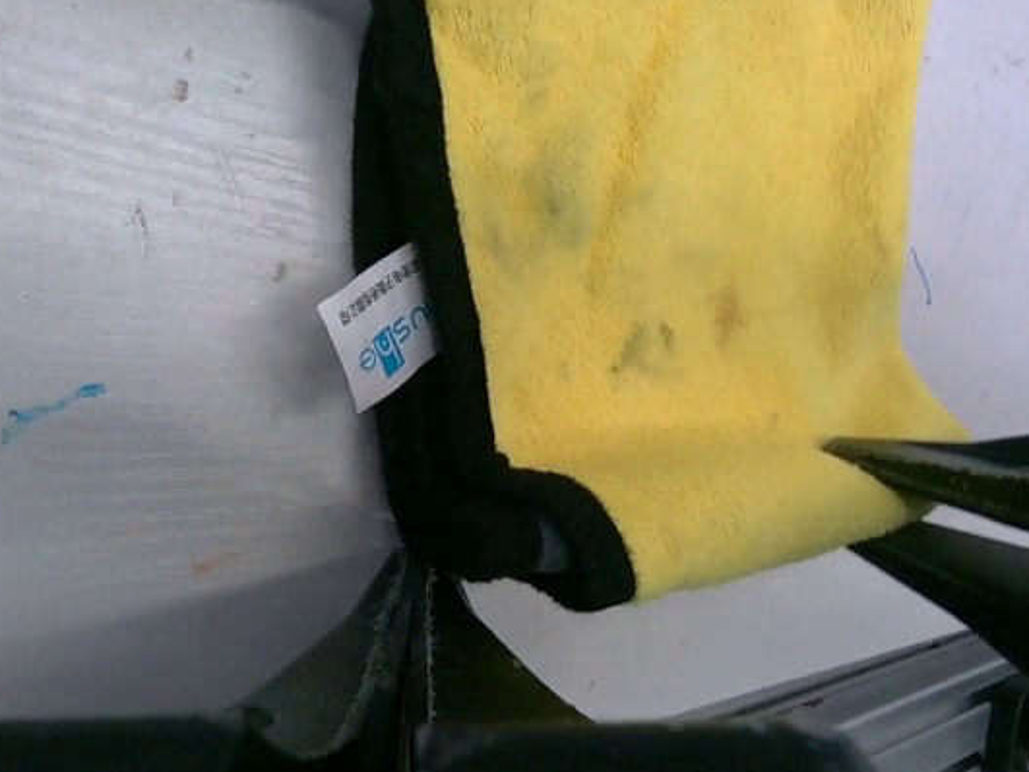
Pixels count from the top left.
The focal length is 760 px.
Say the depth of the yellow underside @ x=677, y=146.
6.2 in.
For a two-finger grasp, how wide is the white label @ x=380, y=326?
0.7 in.
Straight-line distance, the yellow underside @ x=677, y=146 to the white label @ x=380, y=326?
3.0 in.
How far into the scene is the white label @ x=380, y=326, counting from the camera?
5.2 in.
